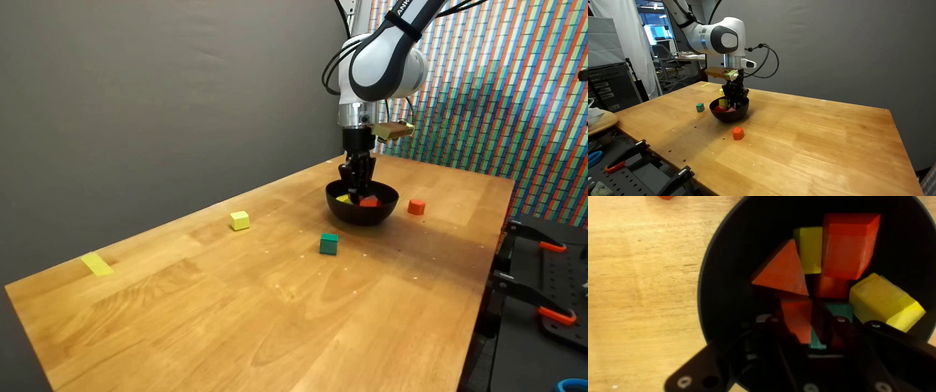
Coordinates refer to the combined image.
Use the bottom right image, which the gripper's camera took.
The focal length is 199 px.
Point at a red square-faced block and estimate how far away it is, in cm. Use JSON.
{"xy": [798, 319], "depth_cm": 16.0}
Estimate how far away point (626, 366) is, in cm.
20.9
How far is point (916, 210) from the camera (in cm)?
13.1
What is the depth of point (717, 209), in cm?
18.0
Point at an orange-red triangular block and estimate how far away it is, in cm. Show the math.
Location: (782, 271)
Edge pixels: (751, 281), (801, 266)
Apparent size = √((801 - 751)² + (281 - 266)²) = 52 px
Actual size ≈ 4.0 cm
Depth = focal length × actual size / apparent size = 199 × 4.0 / 52 = 15.3 cm
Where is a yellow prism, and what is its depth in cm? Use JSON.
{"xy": [881, 299], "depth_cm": 14.3}
